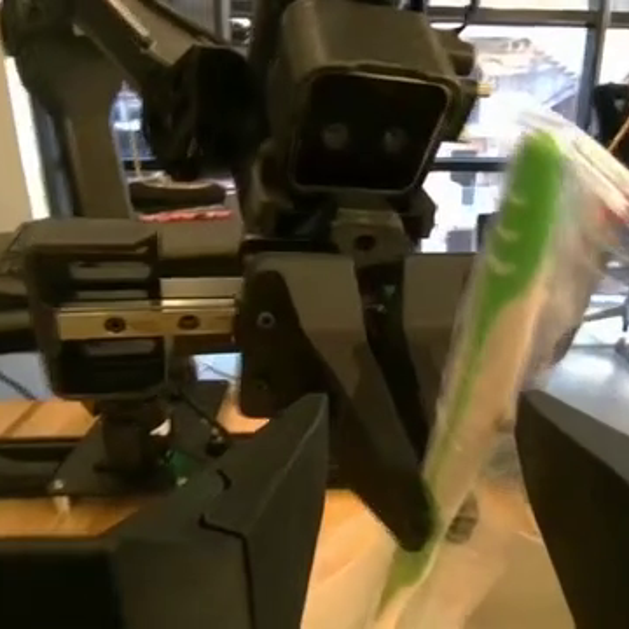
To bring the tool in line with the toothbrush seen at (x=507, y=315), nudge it right.
